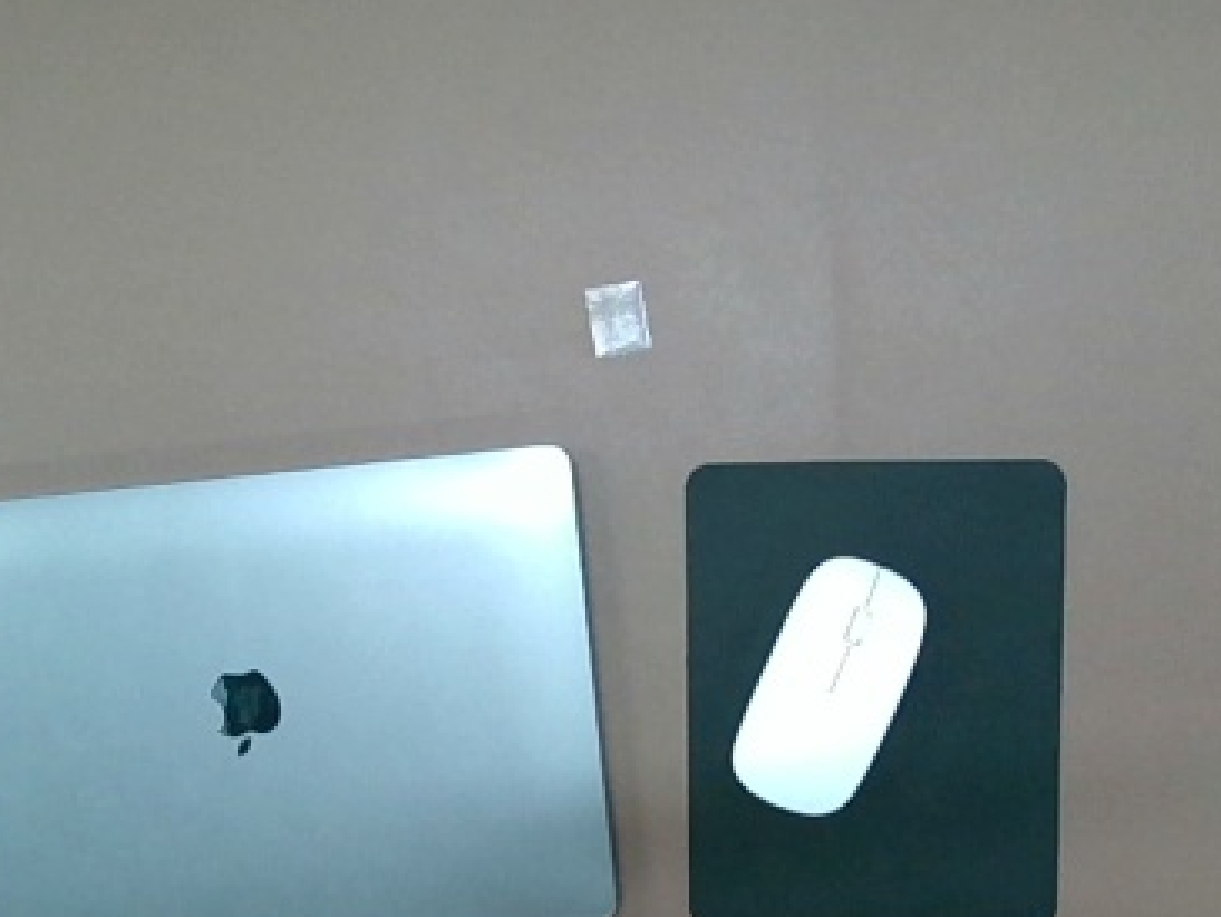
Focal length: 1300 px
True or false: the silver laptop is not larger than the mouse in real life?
false
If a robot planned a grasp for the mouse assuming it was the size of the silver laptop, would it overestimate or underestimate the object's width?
overestimate
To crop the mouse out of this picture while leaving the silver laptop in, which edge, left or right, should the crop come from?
right
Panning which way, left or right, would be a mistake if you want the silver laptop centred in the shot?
right
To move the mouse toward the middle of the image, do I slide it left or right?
left
